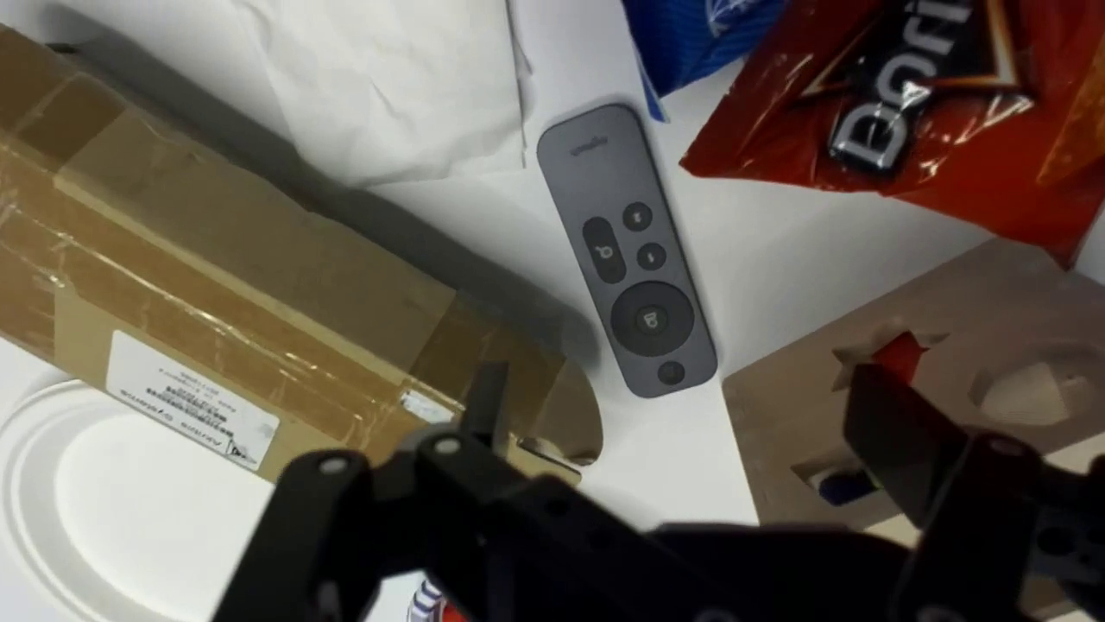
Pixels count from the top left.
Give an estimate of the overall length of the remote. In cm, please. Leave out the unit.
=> 13.9
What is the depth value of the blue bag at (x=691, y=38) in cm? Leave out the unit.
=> 20.4
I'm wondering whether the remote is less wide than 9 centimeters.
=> Yes.
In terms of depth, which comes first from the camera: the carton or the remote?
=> carton
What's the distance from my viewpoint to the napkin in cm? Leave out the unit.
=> 26.7
